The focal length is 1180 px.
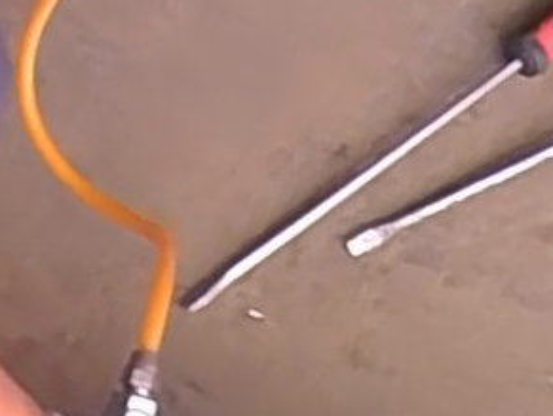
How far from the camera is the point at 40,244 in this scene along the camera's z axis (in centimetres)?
71.7

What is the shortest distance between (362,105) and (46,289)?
246 mm

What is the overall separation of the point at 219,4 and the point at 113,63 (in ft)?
0.320

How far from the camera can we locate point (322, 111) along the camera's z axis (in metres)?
0.795

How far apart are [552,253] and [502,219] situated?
0.122 ft

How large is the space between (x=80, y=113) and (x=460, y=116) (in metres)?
0.253

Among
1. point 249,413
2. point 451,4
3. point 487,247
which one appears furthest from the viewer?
point 451,4

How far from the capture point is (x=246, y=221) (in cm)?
73.9

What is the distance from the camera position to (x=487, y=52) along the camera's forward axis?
0.823 m

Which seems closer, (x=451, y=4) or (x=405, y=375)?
(x=405, y=375)

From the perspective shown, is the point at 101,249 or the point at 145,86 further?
the point at 145,86

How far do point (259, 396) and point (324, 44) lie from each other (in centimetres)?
27.2

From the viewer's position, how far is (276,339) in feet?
2.321

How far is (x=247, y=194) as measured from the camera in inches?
29.56

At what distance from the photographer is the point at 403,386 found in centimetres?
70.7

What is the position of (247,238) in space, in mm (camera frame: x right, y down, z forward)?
(-18, 19, 731)

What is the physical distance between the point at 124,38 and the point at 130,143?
0.296ft

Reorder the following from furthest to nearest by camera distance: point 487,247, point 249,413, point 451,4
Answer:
point 451,4 → point 487,247 → point 249,413

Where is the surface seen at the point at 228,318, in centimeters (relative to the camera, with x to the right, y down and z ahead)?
(-2.9, 6.6, 70.9)

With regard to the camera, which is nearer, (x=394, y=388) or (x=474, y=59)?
(x=394, y=388)

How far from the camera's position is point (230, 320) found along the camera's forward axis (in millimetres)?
709

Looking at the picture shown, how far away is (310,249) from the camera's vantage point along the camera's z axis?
2.411ft

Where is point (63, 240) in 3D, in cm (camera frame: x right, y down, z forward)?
(-13.0, 2.0, 71.6)
